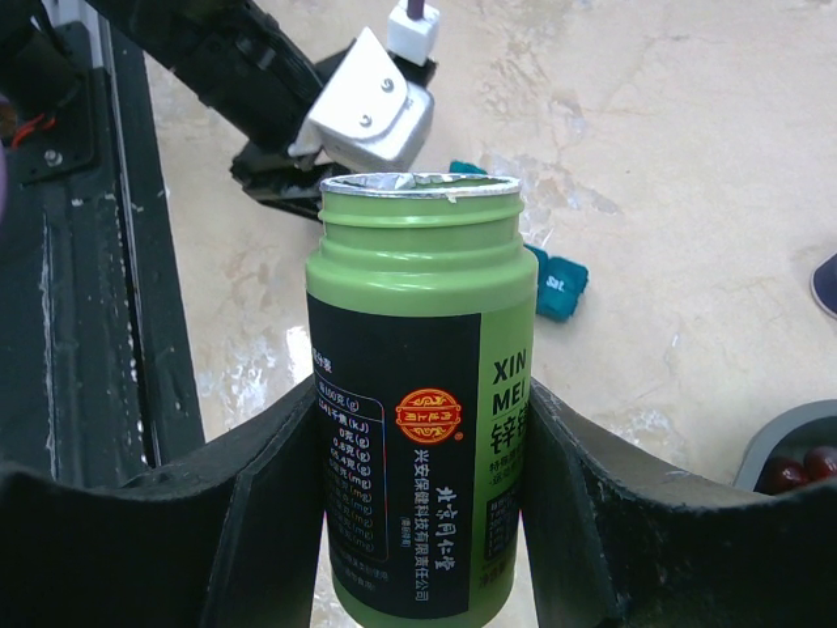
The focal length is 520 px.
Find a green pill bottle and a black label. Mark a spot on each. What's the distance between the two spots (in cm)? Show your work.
Green pill bottle: pixel (423, 274), depth ≈ 9.2 cm
Black label: pixel (396, 378), depth ≈ 9.5 cm
Offset in the image plane ≈ 2.0 cm
Depth offset = 9.5 − 9.2 = 0.3 cm
Straight-line distance = √(offset in the image plane² + depth offset²) = √(2.0² + 0.3²) = 2.0 cm
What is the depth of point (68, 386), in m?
0.37
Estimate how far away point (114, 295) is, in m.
0.40
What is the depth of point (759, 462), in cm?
25.0
